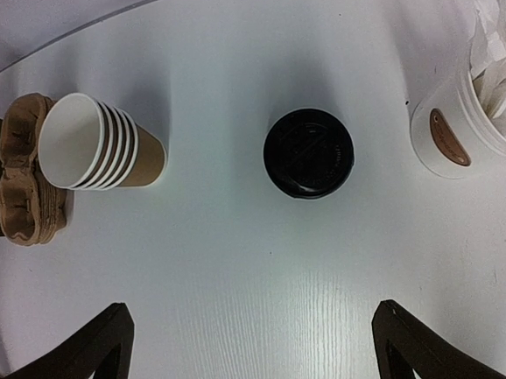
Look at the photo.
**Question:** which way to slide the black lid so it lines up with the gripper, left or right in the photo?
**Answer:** left

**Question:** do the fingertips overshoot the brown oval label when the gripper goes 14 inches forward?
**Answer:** Yes.

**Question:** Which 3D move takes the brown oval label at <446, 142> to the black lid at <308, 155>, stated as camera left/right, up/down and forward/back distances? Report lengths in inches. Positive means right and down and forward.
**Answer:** [-4.5, +0.4, +2.4]

